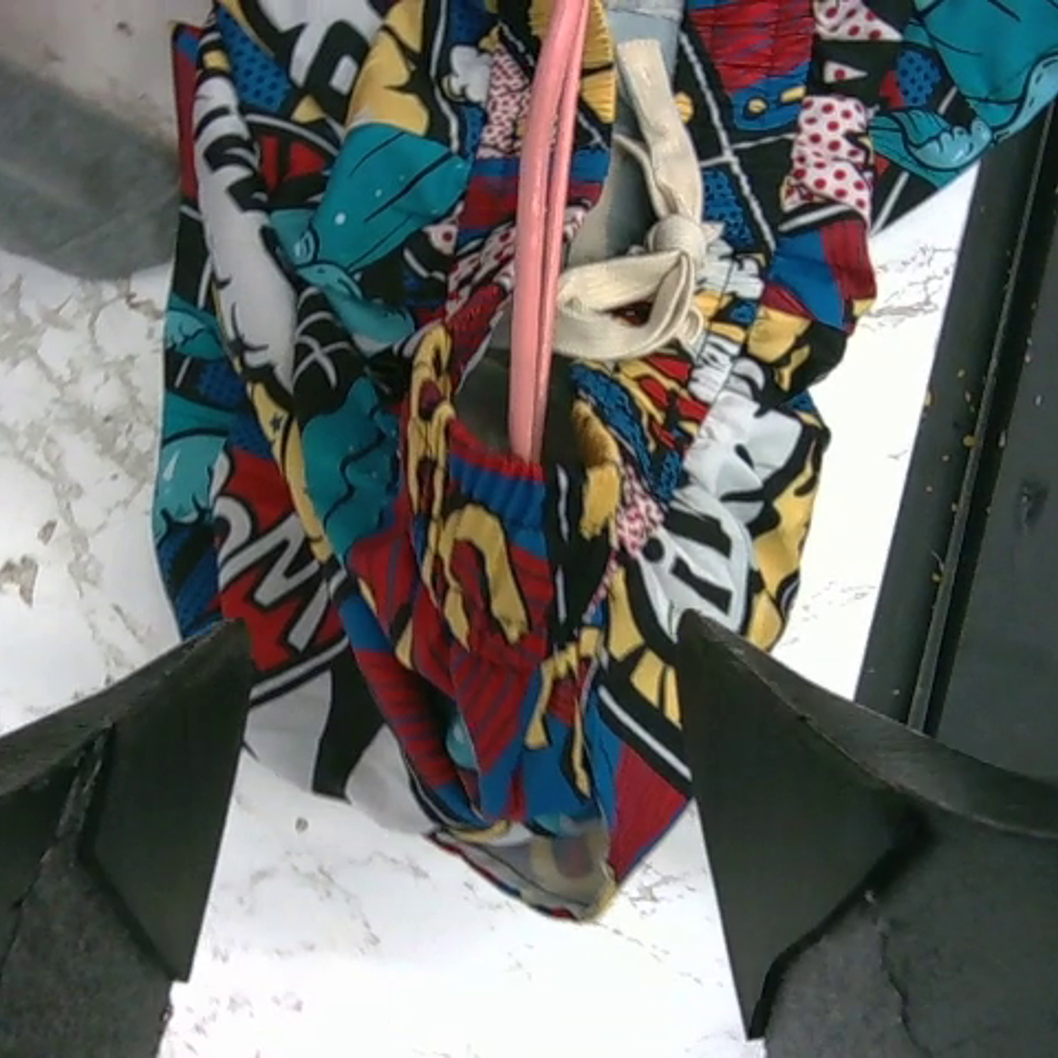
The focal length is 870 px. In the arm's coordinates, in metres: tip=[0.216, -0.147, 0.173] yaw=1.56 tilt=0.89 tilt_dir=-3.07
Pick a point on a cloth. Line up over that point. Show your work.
Cloth: at (461, 607)
Where the gripper would land: (468, 632)
Error right in the image ≈ -0.002 m
Error up in the image ≈ 0.004 m
Image right, in the arm's axes = (cos(yaw), sin(yaw)) = (cos(1.56), sin(1.56)) = (0.011, 1.000)
Image up, in the arm's axes = (-sin(yaw), cos(yaw)) = (-1.000, 0.011)
Move = error right × image right + error up × image up = -0.002 × (0.011, 1.000) + 0.004 × (-1.000, 0.011) = (-0.004, -0.002) m
Target = tip + move = (0.216, -0.147) + (-0.004, -0.002) = (0.212, -0.149) m
Length of the move = √((-0.004)² + (-0.002)²) = 0.004 m
Lined up before moving (within 0.02 m)? 0.004 < 0.02, so yes
